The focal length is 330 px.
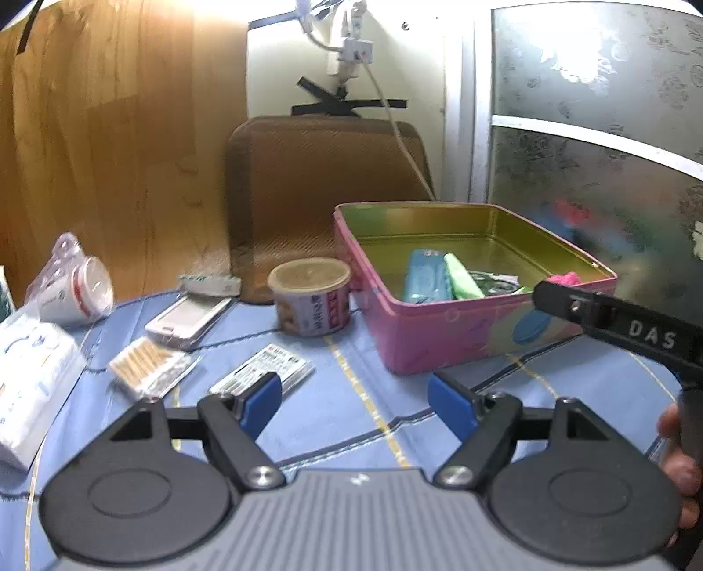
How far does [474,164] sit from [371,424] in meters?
0.602

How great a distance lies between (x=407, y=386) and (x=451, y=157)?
0.551 meters

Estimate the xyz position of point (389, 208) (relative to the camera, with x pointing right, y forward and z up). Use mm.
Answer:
(47, 511, 151)

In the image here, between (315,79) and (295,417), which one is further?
(315,79)

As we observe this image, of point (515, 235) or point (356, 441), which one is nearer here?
point (356, 441)

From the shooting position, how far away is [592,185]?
42.0 centimetres

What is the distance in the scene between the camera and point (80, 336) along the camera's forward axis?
1.050 feet

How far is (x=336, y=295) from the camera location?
322 millimetres

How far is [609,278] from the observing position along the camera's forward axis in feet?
1.056

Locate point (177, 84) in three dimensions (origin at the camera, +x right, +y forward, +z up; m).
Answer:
(-0.272, 0.353, 0.326)

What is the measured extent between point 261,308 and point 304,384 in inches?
5.75

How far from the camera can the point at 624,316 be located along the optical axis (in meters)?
0.113

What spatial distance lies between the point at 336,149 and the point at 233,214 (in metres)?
0.198

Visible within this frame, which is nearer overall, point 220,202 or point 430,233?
point 220,202

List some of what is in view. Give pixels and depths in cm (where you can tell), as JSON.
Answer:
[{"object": "blue case", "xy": [424, 276], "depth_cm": 36.2}, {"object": "wrapped cup", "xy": [73, 288]}, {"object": "blue tabletop", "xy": [360, 421], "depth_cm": 23.6}, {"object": "flat white box", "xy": [189, 316], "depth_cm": 33.5}, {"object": "flat printed packet", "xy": [266, 366]}, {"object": "lidded tub", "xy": [312, 294], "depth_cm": 30.7}]

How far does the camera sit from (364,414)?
243 mm

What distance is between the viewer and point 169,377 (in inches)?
9.92

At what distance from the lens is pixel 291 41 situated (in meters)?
0.402
